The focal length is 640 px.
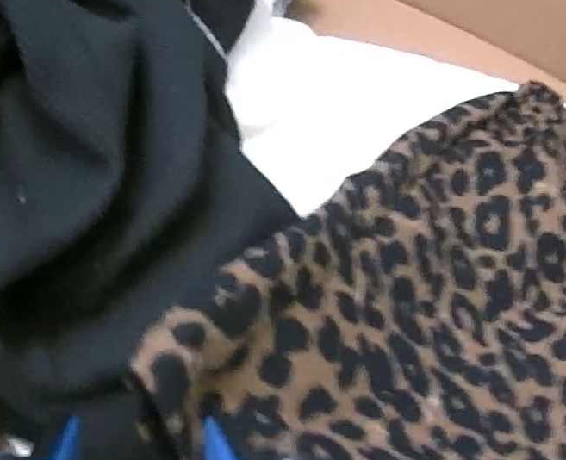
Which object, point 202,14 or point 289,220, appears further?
point 202,14

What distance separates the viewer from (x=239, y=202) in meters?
0.238

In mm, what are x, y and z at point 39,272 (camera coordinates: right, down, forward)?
(-74, 13, 185)

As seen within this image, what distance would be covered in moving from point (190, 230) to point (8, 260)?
0.242 ft

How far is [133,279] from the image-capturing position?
8.16 inches

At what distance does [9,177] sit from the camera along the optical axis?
185 mm

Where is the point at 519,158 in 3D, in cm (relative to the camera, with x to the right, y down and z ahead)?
(14.6, -4.4, 37.3)

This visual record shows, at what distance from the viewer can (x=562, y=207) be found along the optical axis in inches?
14.07

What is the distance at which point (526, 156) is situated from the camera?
37.6 centimetres

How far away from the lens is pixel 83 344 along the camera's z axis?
0.591 ft

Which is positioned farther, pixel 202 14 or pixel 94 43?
pixel 202 14

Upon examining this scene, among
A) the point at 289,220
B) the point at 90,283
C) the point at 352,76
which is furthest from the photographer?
the point at 352,76

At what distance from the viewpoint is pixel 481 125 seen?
39.0cm

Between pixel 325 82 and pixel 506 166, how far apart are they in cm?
13.1

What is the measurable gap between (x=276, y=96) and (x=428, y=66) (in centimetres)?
13.8

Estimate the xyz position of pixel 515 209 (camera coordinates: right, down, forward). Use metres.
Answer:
(0.135, -0.013, 0.354)

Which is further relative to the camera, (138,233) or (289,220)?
(289,220)

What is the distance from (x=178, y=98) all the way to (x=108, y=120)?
0.040 m

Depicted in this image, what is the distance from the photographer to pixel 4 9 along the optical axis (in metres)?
0.193

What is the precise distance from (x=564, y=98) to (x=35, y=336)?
52.4 cm

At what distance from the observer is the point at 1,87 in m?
0.202

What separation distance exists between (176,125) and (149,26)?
0.153ft

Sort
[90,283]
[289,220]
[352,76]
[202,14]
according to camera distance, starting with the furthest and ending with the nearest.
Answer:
1. [352,76]
2. [202,14]
3. [289,220]
4. [90,283]
